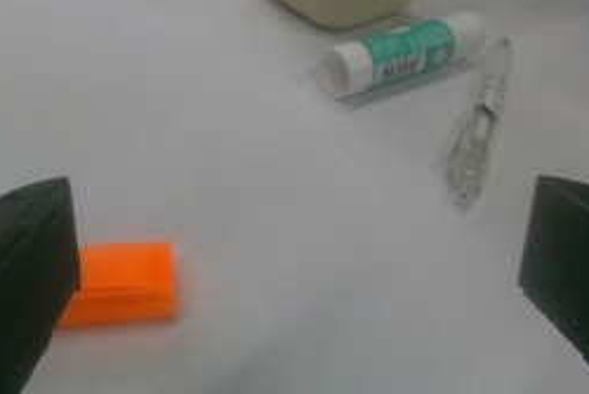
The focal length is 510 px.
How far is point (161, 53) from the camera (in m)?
0.278
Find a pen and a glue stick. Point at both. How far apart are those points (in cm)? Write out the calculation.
Pen: pixel (470, 154), depth ≈ 22.2 cm
Glue stick: pixel (380, 60), depth ≈ 24.8 cm
Offset in the image plane ≈ 5.7 cm
Depth offset = 24.8 - 22.2 = 2.6 cm
Distance = sqrt(offset in the image plane^2 + depth offset^2) = sqrt(5.7^2 + 2.6^2) = 6.3 cm
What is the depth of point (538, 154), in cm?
23.9
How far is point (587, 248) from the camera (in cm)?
7.9
